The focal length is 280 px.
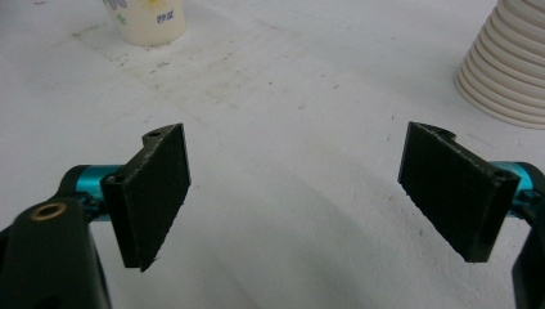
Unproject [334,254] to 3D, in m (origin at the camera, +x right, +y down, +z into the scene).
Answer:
(0.026, 0.042, 0.116)

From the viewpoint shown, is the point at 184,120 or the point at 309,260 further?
the point at 184,120

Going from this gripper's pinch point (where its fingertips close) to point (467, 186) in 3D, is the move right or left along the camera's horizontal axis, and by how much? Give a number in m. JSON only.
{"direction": "right", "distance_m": 0.044}

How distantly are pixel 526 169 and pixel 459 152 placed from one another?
1.8 cm

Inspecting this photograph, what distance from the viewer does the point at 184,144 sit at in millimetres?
104

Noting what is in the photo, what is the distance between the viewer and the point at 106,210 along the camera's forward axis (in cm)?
7.1

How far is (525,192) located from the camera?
0.07 metres

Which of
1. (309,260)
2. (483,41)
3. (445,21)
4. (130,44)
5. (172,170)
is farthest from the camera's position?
(445,21)

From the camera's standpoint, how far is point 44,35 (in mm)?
239

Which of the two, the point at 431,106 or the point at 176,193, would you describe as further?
the point at 431,106

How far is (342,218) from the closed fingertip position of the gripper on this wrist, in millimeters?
35

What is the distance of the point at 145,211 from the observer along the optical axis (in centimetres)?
7.4

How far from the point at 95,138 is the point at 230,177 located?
0.278 ft

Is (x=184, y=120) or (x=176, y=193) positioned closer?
(x=176, y=193)

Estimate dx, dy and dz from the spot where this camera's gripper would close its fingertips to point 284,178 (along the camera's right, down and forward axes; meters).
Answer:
(-0.002, 0.006, 0.029)

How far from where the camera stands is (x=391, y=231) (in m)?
0.12

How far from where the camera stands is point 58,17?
10.25 inches

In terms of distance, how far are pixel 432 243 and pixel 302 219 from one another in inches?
2.20

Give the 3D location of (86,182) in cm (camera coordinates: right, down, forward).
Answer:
(-5.0, 0.8, 7.5)

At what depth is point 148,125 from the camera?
0.17 metres

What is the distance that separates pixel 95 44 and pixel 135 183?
215mm

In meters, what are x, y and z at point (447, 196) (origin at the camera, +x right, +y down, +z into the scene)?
(0.052, 0.013, 0.083)

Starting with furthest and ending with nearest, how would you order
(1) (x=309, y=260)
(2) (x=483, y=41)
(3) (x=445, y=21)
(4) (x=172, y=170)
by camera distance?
(3) (x=445, y=21), (2) (x=483, y=41), (1) (x=309, y=260), (4) (x=172, y=170)

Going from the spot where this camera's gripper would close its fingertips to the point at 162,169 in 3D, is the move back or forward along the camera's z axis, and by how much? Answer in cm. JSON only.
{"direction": "back", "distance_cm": 2.7}

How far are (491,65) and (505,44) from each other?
13 millimetres

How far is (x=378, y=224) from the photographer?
0.12 m

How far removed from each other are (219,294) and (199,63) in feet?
0.53
